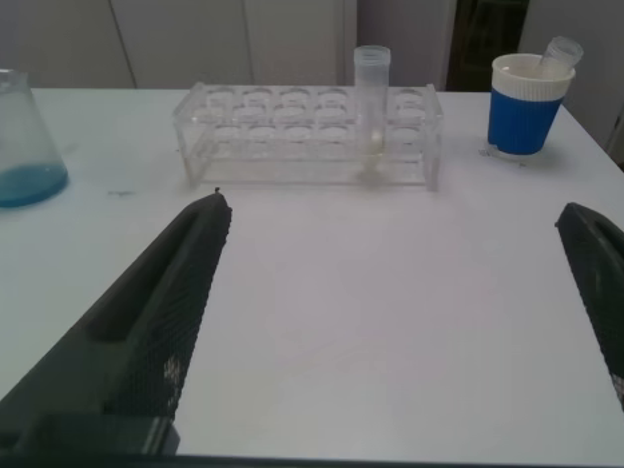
1. How broad is the blue-banded white cup located at (528, 92)?
0.063m
2. Give an estimate of the overall length of the blue-banded white cup located at (528, 92).
0.100m
